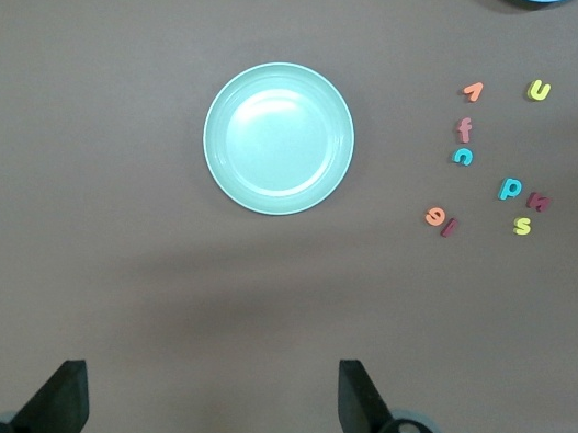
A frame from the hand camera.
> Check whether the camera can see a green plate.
yes
